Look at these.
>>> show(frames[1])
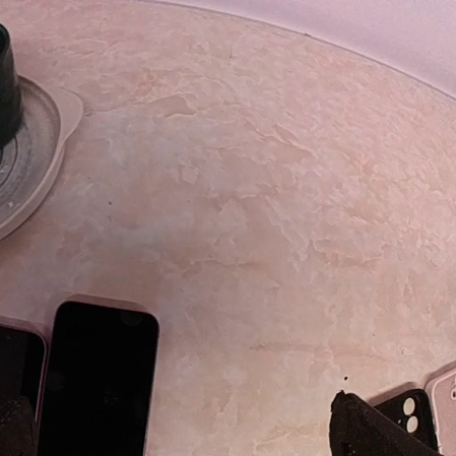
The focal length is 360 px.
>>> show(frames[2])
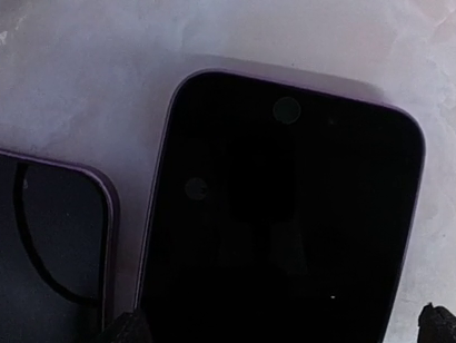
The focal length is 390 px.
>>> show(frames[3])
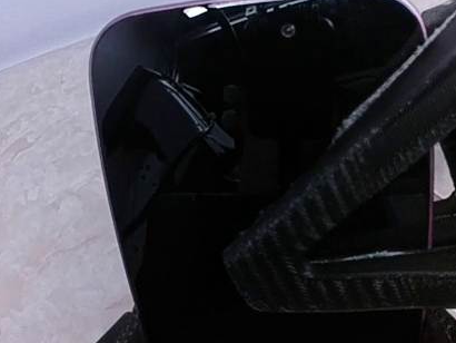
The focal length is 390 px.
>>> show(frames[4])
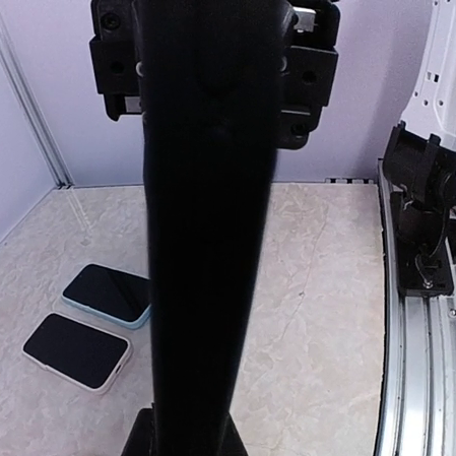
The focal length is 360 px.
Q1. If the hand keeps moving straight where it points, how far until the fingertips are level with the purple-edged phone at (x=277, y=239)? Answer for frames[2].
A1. 18 mm ahead.

